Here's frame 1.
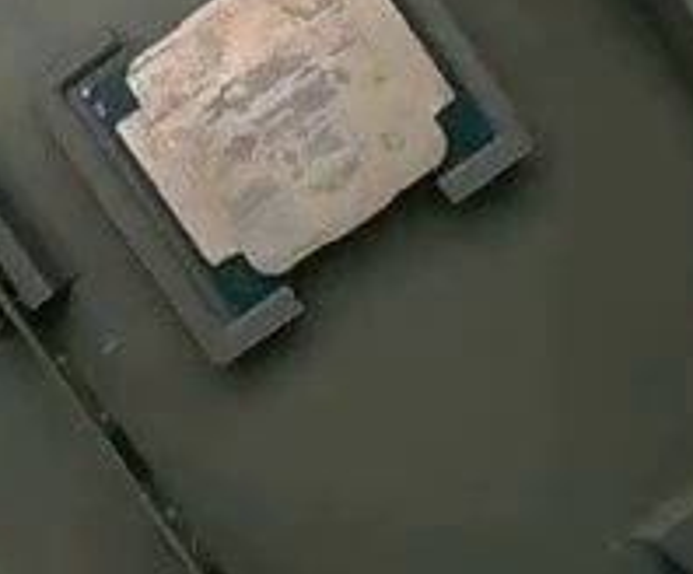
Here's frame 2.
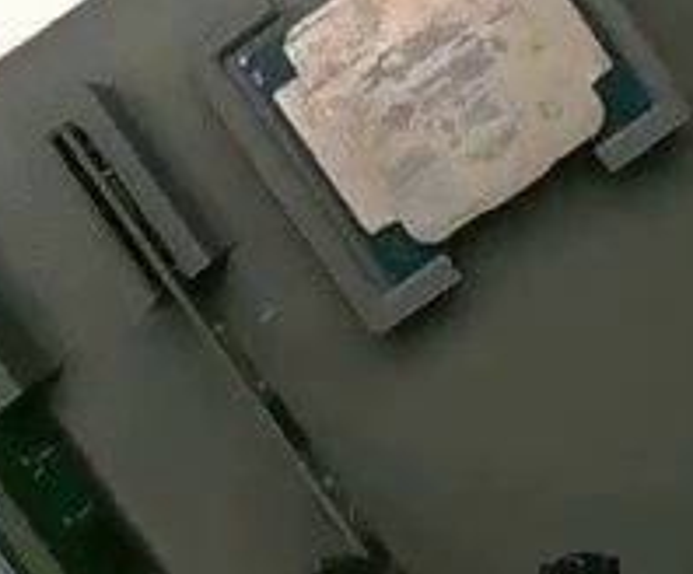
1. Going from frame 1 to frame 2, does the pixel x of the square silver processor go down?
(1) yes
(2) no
2
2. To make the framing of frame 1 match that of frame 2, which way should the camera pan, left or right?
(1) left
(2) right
1
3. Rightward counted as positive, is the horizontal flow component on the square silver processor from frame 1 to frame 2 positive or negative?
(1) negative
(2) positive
2
